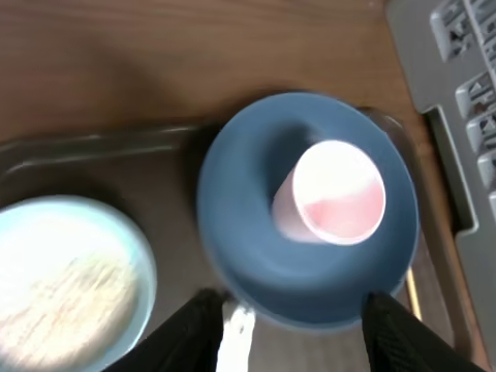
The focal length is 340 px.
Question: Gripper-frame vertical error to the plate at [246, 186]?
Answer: 2.5 inches down

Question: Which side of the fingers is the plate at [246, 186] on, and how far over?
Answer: 1.6 inches left

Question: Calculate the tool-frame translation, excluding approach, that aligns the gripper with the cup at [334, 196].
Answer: 1.3 inches right; 1.6 inches down

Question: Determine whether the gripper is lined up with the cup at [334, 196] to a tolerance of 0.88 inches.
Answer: no

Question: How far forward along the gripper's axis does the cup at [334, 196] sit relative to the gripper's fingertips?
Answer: 5.7 inches

